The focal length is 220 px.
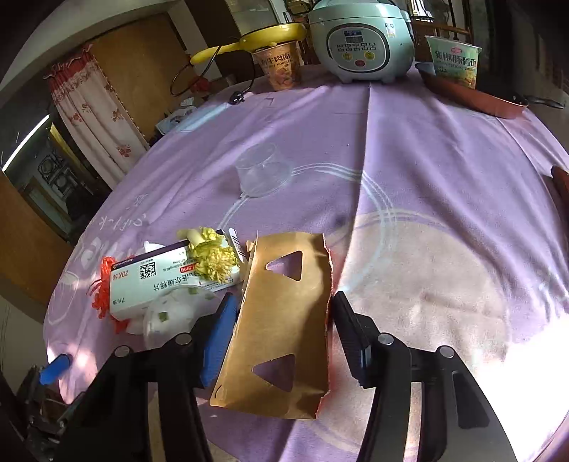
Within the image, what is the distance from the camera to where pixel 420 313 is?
104 millimetres

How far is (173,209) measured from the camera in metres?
0.237

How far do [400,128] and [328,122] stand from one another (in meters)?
0.095

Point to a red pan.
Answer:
(472, 96)

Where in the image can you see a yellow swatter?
(270, 34)

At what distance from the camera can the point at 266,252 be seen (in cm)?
15.2

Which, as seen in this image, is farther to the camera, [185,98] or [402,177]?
[185,98]

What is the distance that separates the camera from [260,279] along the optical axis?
0.137 metres

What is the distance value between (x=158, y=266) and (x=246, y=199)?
10.3 cm

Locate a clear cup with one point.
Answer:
(262, 172)

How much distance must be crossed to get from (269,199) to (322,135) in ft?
0.376

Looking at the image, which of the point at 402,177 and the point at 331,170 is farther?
the point at 331,170

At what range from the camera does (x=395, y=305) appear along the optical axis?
0.112 m

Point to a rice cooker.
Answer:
(359, 35)

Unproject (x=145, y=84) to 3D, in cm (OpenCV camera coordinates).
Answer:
(-128.0, -145.0, 129.6)

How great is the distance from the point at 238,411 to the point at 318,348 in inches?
2.50

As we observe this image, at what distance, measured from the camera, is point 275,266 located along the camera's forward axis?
0.476 ft

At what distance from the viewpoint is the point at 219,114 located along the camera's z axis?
0.433m

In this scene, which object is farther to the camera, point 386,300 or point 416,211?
point 416,211

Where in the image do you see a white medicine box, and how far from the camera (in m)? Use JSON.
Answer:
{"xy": [160, 281], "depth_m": 0.137}

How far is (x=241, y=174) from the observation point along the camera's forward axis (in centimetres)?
19.6

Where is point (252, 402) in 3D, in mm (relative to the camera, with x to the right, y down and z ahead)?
(-17, 83, 91)

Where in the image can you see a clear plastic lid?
[171,312]
